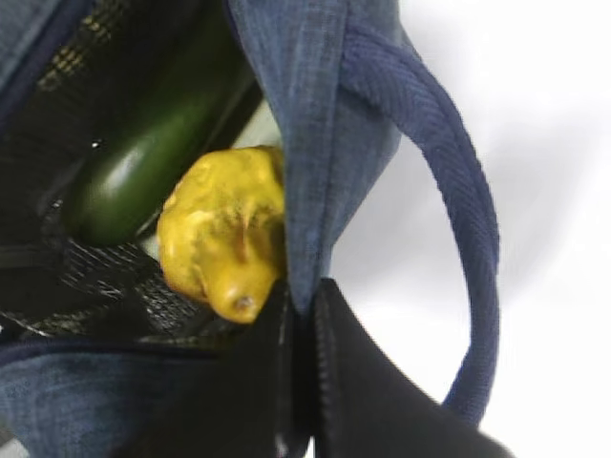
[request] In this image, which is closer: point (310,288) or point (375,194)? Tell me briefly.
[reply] The nearer one is point (310,288).
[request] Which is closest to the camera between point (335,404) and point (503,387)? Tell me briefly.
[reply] Point (335,404) is in front.
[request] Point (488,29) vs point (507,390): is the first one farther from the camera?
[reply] yes
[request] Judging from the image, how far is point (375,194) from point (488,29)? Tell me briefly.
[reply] 12.7 centimetres or so.
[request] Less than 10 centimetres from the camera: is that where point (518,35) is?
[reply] no
